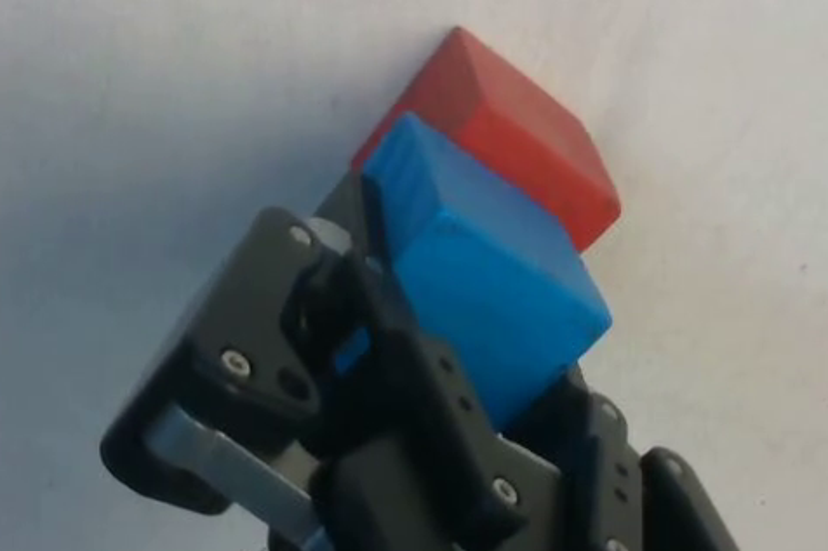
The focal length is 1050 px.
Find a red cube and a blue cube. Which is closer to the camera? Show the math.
Red cube: pixel (468, 92), depth ≈ 26.1 cm
Blue cube: pixel (491, 272), depth ≈ 21.6 cm
Depths: 21.6 < 26.1
Closer to the camera: blue cube
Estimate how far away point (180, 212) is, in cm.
32.2
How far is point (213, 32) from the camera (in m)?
0.288
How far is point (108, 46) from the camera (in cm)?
29.0
